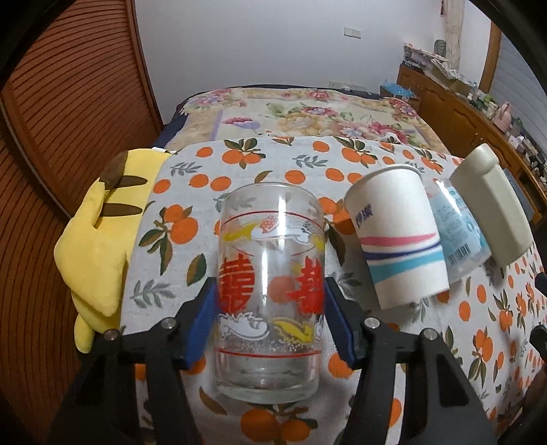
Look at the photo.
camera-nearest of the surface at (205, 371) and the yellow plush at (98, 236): the surface at (205, 371)
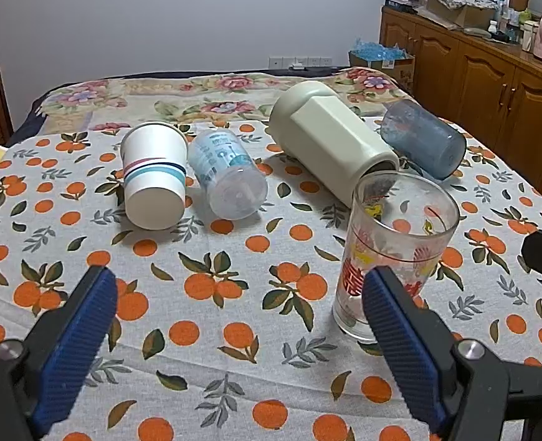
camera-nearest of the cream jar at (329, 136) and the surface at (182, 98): the cream jar at (329, 136)
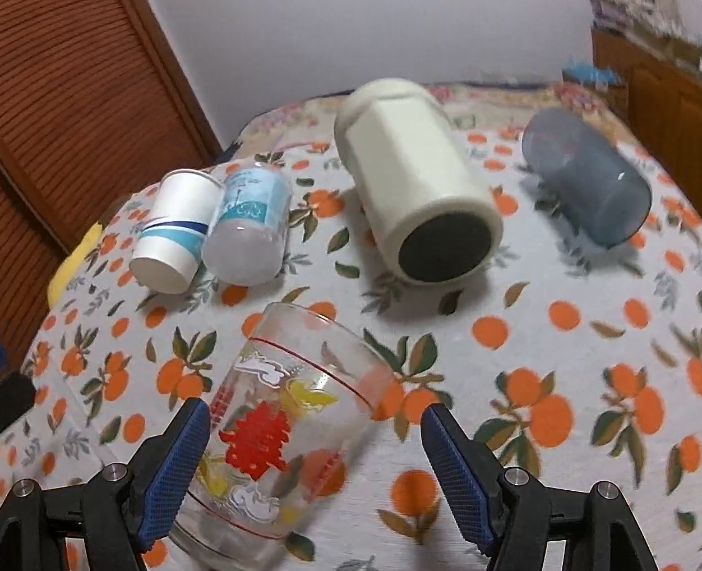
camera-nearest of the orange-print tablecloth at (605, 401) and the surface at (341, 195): the orange-print tablecloth at (605, 401)
